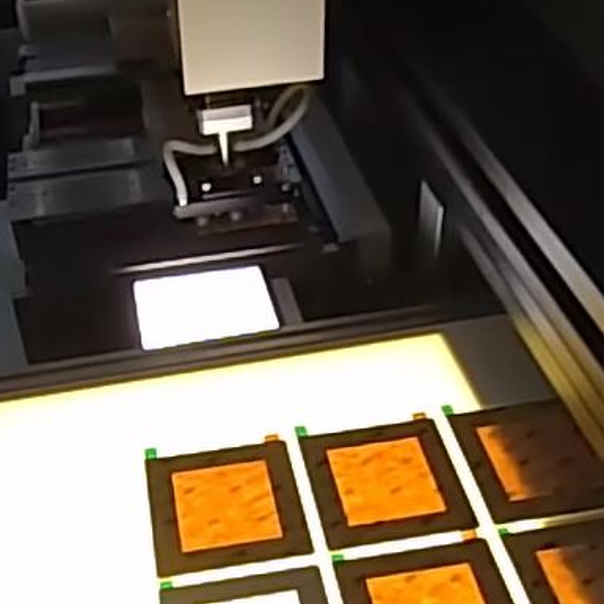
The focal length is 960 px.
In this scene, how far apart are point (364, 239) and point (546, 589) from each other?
0.338 metres

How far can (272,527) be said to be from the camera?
1.625 feet

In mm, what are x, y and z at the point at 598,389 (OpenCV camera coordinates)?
(135, 40, 448)

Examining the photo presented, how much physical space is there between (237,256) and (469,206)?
0.200m

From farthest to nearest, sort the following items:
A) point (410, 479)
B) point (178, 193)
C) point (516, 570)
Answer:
point (178, 193) > point (410, 479) > point (516, 570)

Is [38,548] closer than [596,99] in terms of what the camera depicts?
Yes

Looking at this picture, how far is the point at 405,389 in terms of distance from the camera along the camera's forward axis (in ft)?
1.906

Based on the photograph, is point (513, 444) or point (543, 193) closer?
point (543, 193)

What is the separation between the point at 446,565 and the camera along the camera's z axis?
0.479m

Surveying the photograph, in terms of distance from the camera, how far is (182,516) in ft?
1.642

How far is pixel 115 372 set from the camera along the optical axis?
1.971ft

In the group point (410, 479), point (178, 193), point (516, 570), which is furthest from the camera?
point (178, 193)

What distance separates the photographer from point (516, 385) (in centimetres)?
57.2

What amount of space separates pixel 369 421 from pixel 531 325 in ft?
0.360

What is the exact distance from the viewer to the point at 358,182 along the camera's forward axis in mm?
789

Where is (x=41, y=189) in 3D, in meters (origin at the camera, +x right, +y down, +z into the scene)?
(-0.205, -0.089, 0.751)

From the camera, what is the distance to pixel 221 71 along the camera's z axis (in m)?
0.653

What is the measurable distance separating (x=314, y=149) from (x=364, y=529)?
400mm

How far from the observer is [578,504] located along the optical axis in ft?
1.680

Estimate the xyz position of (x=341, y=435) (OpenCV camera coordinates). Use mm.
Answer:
(22, 76, 551)

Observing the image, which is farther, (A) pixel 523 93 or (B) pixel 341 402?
(B) pixel 341 402

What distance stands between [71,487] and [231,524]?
9.3 cm

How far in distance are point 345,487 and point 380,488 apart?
0.061 ft
